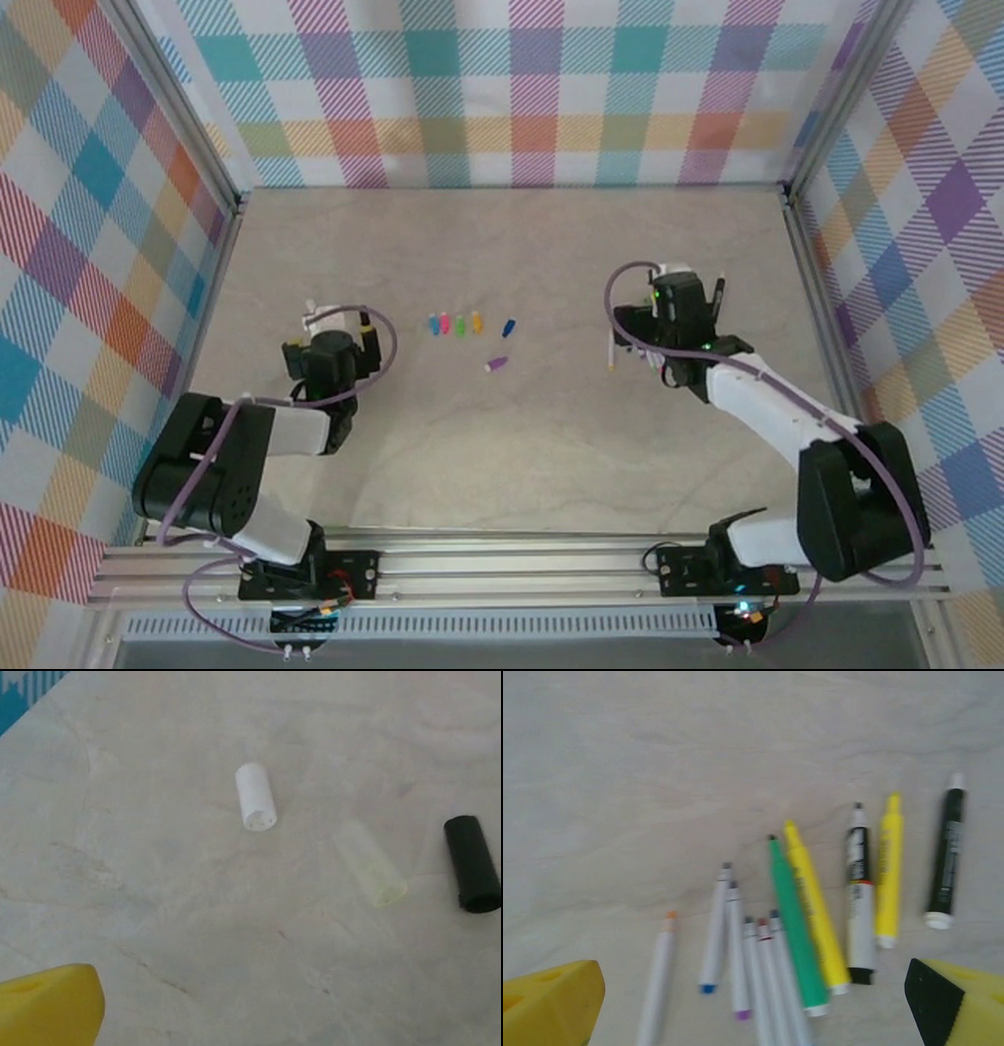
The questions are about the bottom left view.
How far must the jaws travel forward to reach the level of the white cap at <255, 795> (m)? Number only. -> 0.118
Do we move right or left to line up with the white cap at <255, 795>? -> left
